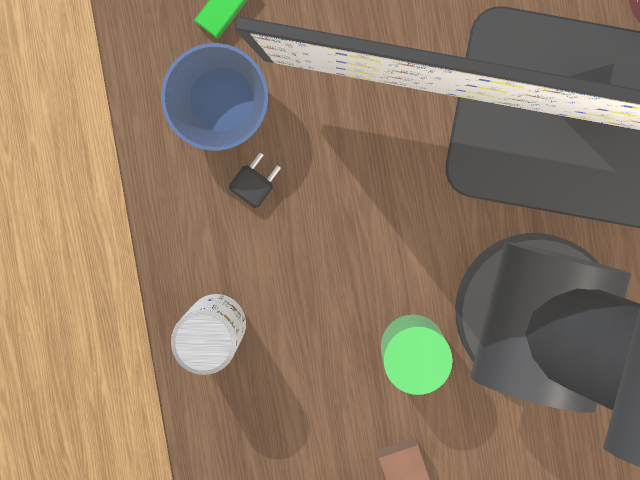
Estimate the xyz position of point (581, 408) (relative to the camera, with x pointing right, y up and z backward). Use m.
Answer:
(0.208, -0.134, -1.179)

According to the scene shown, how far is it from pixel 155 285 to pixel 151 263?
20 mm

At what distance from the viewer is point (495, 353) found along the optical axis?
1.188 meters

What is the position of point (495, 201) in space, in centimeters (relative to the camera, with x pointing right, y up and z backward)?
(15.5, 3.4, -131.4)

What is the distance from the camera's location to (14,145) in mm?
2222

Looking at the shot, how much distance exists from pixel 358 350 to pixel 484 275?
0.135 m

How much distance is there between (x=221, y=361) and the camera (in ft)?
3.936

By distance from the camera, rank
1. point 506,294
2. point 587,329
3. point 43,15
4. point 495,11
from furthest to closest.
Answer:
point 43,15, point 495,11, point 506,294, point 587,329

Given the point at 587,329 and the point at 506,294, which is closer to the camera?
the point at 587,329

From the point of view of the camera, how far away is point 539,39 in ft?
4.273

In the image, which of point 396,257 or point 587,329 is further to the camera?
point 396,257

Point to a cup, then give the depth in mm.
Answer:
(214, 96), 1315 mm

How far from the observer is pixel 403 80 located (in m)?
1.101

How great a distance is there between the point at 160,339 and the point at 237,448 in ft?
0.395

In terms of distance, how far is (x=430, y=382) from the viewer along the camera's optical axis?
124.4cm

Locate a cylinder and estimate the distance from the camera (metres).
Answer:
(416,355), 1.243 metres

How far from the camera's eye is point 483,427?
4.382 ft

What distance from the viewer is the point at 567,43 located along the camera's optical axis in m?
1.302

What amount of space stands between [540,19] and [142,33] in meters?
0.351
